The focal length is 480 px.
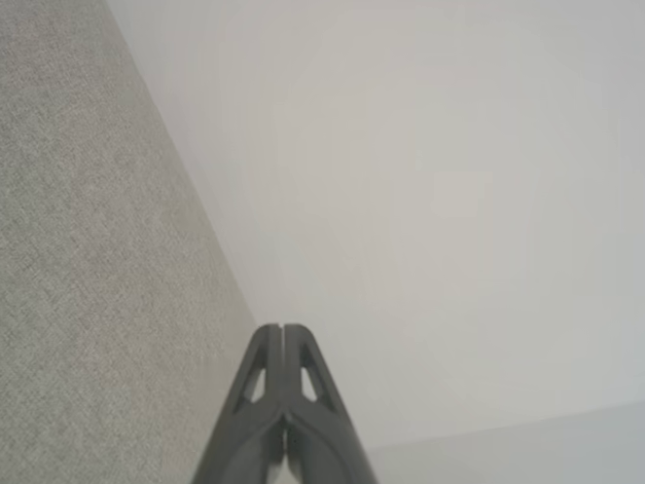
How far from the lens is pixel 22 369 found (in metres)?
0.19

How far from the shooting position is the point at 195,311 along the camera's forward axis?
0.37 metres

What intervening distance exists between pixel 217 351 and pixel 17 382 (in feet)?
0.70

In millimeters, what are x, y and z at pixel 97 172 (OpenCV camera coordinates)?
(-138, -43, 284)

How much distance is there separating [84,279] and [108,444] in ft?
0.28

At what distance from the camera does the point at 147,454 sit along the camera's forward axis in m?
0.26

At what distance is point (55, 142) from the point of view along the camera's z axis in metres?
0.25

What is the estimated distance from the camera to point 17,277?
19.5 cm

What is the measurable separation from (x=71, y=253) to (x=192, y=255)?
0.16 m

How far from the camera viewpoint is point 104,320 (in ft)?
0.82

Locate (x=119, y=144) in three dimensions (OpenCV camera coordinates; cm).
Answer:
(-14.1, -6.7, 32.1)

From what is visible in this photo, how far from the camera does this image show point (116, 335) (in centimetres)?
25.8

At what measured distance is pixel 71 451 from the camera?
20.1cm

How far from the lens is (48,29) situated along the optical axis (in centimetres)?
27.2

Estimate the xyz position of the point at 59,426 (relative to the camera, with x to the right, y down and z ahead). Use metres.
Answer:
(-0.116, 0.081, 0.198)

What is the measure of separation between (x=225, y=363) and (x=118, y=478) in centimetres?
17.5
